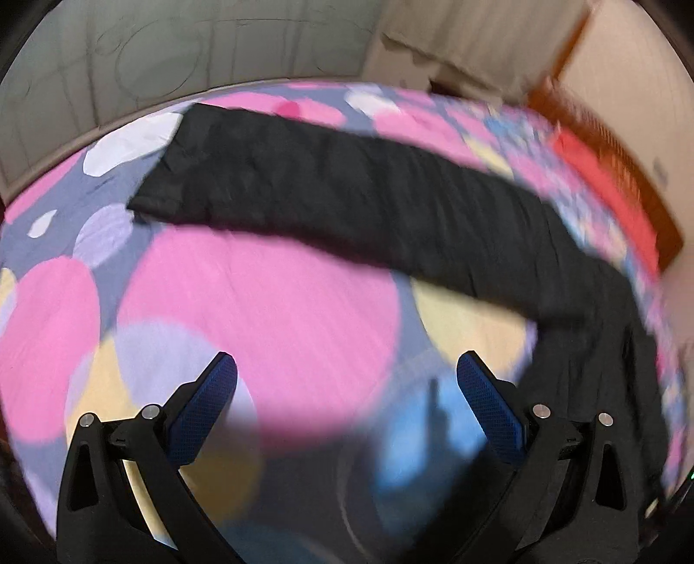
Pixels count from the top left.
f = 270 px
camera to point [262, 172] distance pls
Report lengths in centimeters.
~15.2 centimeters.

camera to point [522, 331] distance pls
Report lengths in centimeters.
~15.8 centimeters.

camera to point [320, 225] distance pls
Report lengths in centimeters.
~14.4 centimeters.

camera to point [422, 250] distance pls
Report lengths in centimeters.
~15.7 centimeters.

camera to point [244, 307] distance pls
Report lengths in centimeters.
~11.7 centimeters.

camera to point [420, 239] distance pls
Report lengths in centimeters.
~15.9 centimeters.

